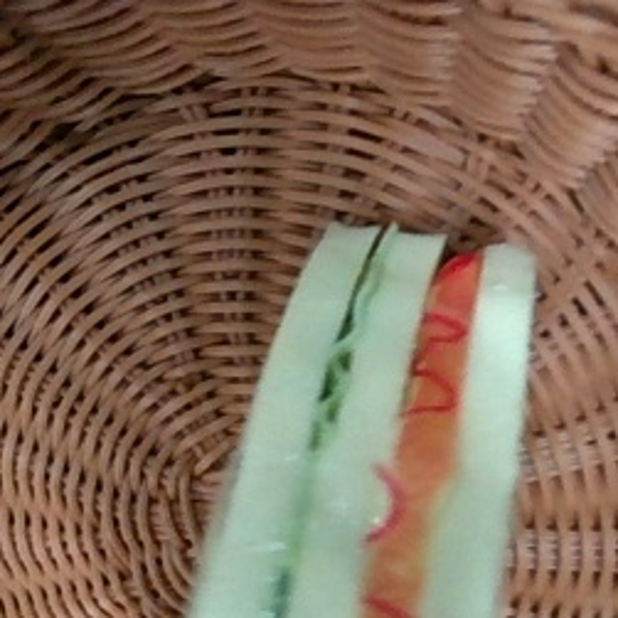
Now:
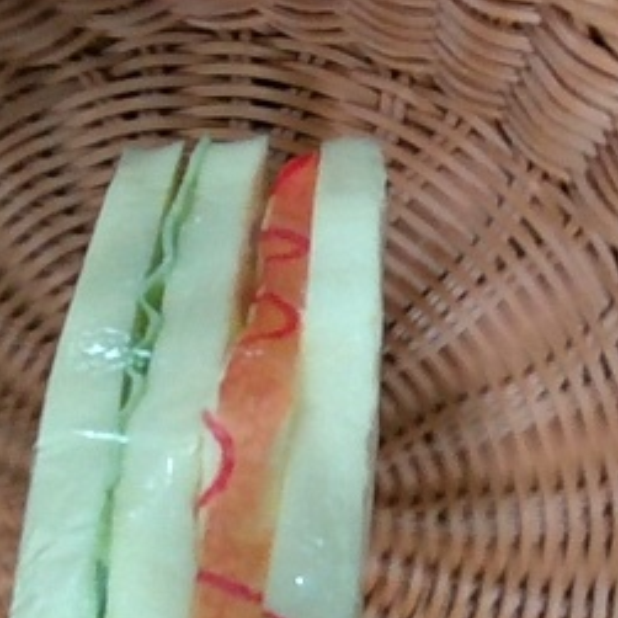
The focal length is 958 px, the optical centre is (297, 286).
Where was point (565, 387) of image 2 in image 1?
[610, 437]
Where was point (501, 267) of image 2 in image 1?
[563, 323]
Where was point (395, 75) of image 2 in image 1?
[482, 138]
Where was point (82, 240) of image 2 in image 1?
[171, 262]
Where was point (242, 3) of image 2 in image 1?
[349, 61]
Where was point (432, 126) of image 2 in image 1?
[511, 189]
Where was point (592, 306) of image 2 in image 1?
out of view
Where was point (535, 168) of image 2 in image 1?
[602, 236]
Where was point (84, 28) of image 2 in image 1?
[193, 66]
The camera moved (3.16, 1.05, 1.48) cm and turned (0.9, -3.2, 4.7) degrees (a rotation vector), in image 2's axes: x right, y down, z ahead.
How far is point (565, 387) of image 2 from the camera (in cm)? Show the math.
In image 1: (610, 437)
Lens distortion: small
With the camera's turn undone = (610, 437) rotated by (-0.9, 3.2, -4.7) degrees = (683, 427)
Shift in x = 683 - 565 = 118 px
Pixels from centre = 683 - 297 = 386 px
Depth = (focal length × move right - pixels from centre × move ahead) / shift = (958 × 3.16 - 386 × 1.48) / 118 = (3027.28 - 571.28) / 118 = 2456 / 118 = 20.8 cm
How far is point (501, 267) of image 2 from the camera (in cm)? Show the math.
In image 1: (563, 323)
Lens distortion: small
With the camera's turn undone = (563, 323) rotated by (-0.9, 3.2, -4.7) degrees = (625, 314)
Shift in x = 625 - 501 = 124 px
Pixels from centre = 625 - 297 = 328 px
Depth = (focal length × move right - pixels from centre × move ahead) / shift = (958 × 3.16 - 328 × 1.48) / 124 = (3027.28 - 485.44) / 124 = 2541.84 / 124 = 20.5 cm
